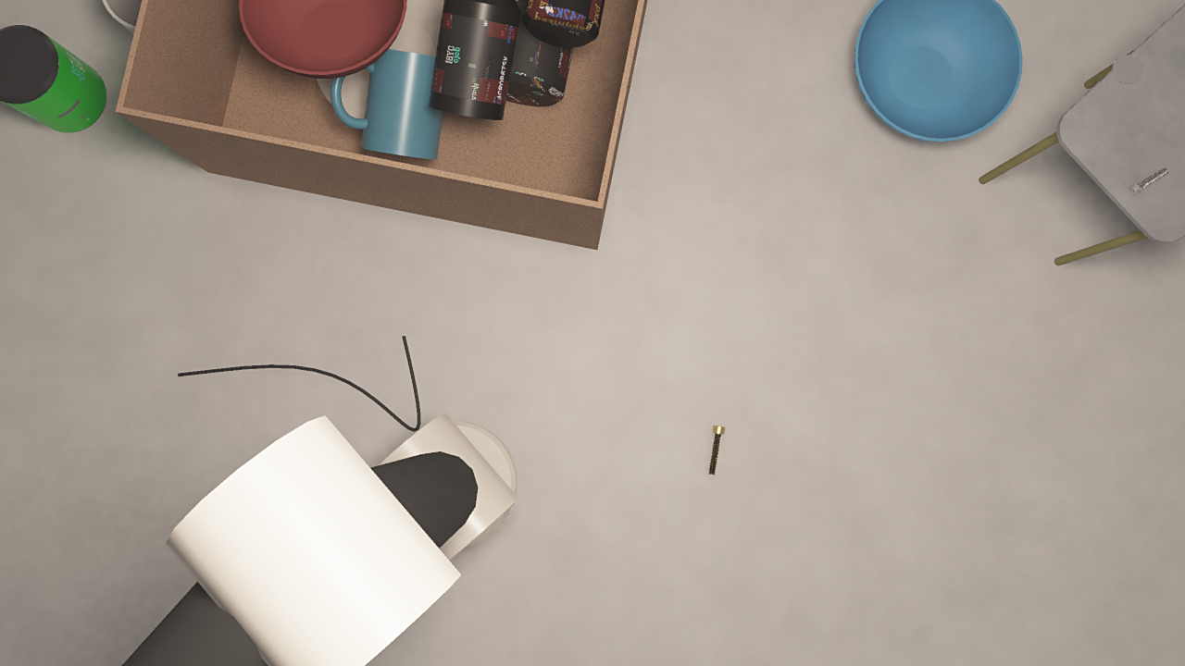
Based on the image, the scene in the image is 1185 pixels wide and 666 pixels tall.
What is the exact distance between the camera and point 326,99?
1.101 m

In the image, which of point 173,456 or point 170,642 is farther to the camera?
point 173,456

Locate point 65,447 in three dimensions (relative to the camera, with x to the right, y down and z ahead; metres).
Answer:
(-0.520, 0.113, 1.074)

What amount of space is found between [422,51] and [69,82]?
13.06 inches

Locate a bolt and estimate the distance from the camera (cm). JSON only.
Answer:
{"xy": [715, 450], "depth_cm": 107.4}

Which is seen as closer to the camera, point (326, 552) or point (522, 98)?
point (326, 552)

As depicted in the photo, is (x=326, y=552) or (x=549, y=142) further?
(x=549, y=142)

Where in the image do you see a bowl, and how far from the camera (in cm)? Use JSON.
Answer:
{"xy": [938, 66], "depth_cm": 111.1}

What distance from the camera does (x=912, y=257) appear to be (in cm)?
109.9

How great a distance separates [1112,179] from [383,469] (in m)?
0.635

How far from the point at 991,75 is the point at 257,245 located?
2.471 ft

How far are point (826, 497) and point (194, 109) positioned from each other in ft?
2.338

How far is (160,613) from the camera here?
1.063 meters

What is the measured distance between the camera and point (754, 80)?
1.111m

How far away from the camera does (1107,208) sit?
1106 millimetres

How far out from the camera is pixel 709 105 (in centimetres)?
110.8

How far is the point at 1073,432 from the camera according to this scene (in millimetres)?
1088

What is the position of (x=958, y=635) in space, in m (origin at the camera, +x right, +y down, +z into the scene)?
(0.360, 0.298, 1.071)

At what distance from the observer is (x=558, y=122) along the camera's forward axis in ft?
3.616
